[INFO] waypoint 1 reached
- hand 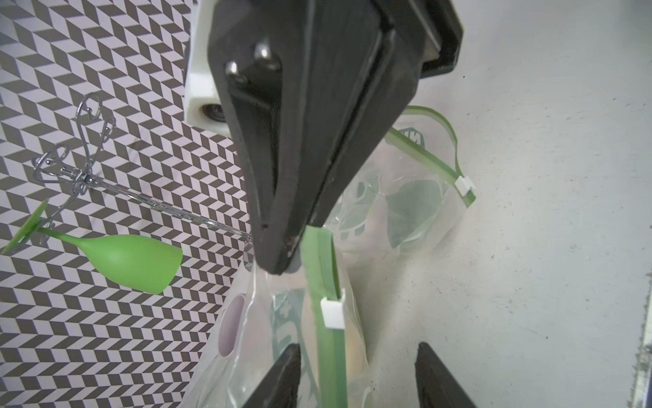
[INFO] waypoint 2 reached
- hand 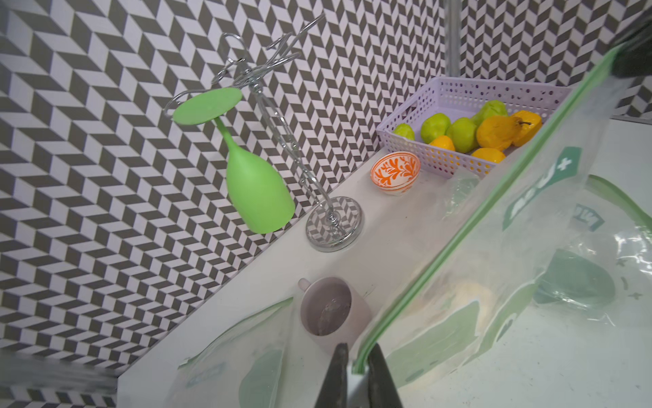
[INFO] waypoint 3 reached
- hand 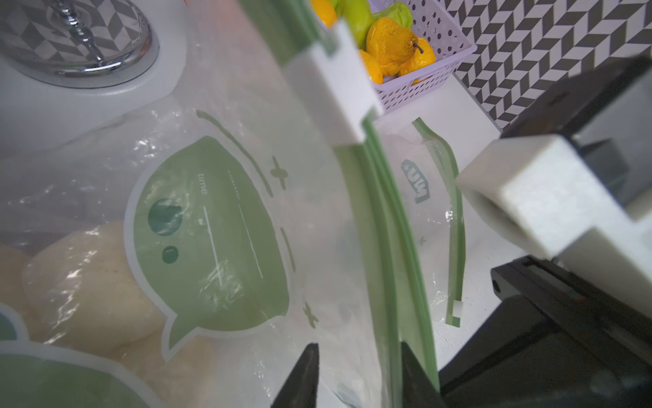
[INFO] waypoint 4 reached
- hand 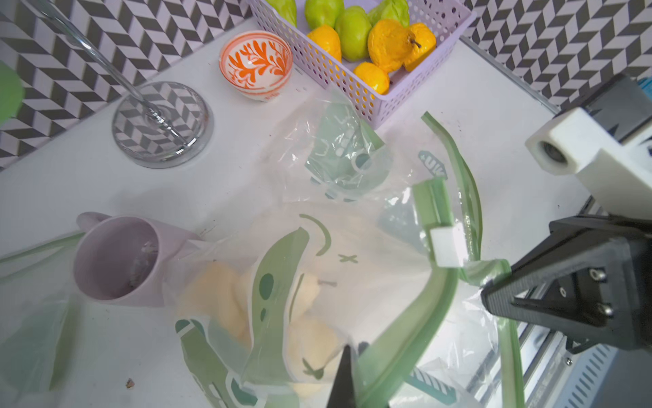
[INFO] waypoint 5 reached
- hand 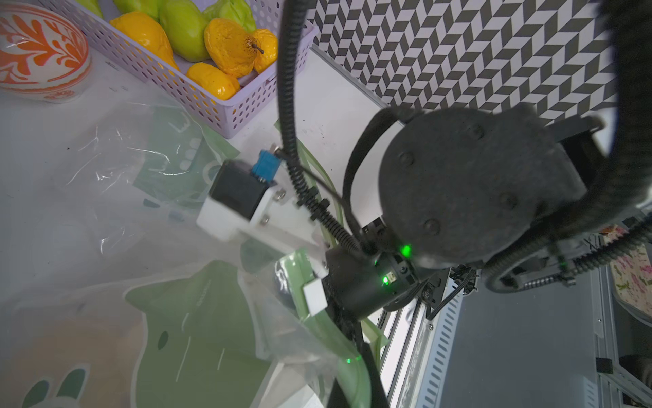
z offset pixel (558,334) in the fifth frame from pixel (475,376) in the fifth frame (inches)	3.9
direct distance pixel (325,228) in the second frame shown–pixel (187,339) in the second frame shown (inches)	14.9
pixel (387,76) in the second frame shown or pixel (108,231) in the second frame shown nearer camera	pixel (108,231) in the second frame shown
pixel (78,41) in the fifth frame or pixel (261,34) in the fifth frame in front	pixel (78,41) in the fifth frame
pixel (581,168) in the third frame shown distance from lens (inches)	2.3
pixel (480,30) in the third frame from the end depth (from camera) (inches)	18.4
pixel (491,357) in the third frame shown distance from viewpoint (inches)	3.9
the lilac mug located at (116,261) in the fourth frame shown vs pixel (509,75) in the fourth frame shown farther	pixel (509,75) in the fourth frame shown
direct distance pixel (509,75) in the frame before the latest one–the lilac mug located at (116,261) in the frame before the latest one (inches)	29.0
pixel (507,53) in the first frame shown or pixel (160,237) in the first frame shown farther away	pixel (160,237) in the first frame shown
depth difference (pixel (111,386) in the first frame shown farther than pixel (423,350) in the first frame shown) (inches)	16.5
